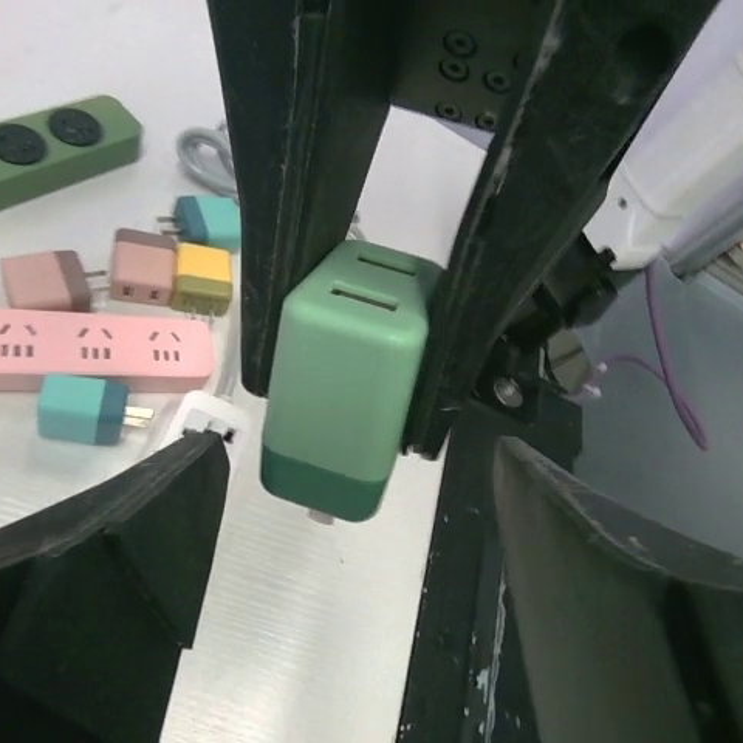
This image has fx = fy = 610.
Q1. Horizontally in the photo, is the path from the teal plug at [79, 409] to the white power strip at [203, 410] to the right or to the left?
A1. right

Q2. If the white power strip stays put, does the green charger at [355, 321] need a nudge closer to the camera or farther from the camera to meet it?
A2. farther

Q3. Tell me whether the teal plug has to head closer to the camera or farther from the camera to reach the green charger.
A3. closer

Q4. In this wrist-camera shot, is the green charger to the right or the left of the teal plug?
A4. right

